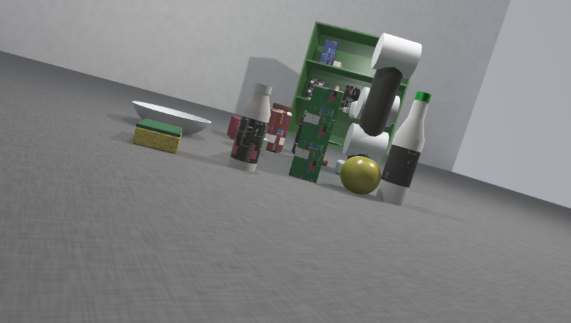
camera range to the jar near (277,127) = 107.1 cm.
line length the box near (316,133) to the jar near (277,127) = 35.0 cm.
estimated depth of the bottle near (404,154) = 75.0 cm.
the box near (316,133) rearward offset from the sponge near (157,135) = 12.2 cm.
